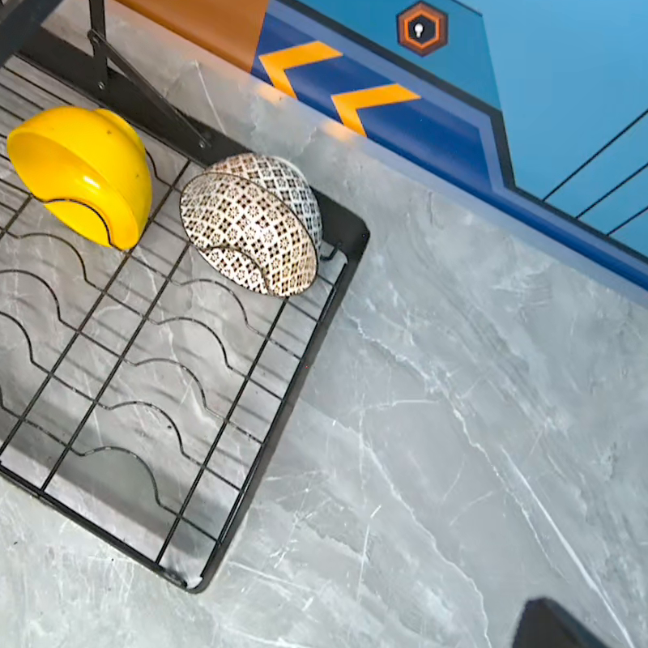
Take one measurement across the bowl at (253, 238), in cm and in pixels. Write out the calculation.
Actual span ~ 11.3 cm
Opposite edges: (182, 194), (315, 274)
Span in pixels = sqrt((315 - 182)**2 + (274 - 194)**2) = 155 px
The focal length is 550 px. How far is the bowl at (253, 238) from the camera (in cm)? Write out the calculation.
Distance = focal length * actual span / span in pixels = 550 * 11.3 / 155 = 40.1 cm
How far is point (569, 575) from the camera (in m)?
0.441
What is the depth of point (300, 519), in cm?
41.6
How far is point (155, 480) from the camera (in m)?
0.398
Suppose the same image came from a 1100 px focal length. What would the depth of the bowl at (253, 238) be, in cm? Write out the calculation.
Distance = focal length * actual span / span in pixels = 1100 * 11.3 / 155 = 80.2 cm
